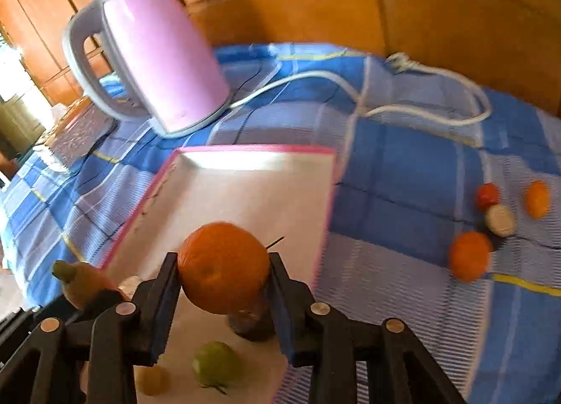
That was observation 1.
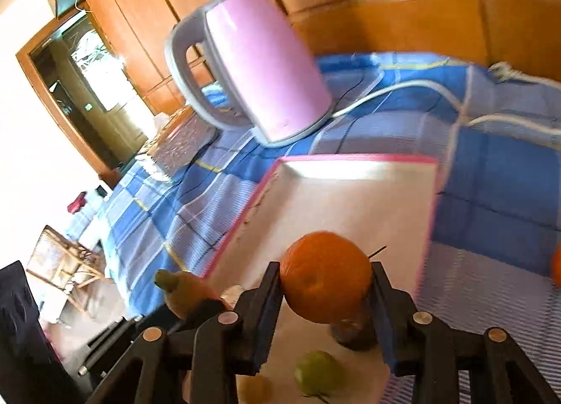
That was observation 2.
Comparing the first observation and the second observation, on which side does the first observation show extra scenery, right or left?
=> Right.
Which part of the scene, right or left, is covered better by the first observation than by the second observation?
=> Right.
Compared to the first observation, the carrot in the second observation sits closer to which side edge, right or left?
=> Right.
